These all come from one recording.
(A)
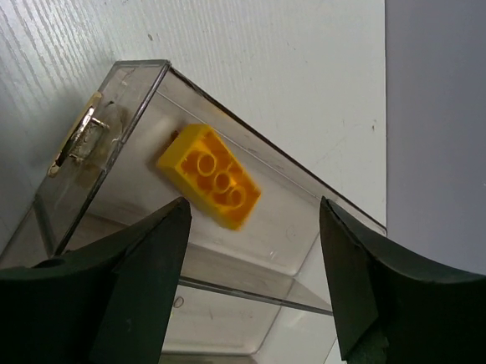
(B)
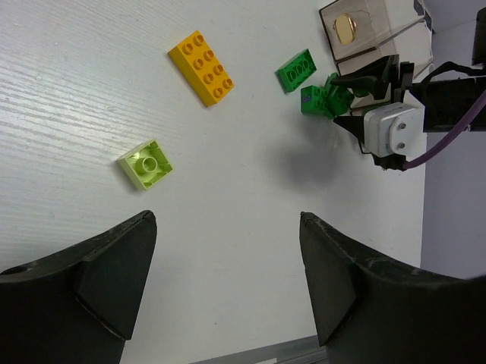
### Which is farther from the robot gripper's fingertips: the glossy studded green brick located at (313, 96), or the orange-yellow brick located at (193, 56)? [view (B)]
The glossy studded green brick.

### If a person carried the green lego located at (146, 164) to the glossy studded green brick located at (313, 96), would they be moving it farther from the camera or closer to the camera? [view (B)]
Farther.

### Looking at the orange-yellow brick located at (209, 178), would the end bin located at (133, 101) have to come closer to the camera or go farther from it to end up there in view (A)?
Farther.

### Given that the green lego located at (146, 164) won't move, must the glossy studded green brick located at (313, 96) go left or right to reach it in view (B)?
Left.

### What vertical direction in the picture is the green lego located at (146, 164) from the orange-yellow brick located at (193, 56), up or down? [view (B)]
Down.

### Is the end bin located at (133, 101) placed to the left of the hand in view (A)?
Yes.

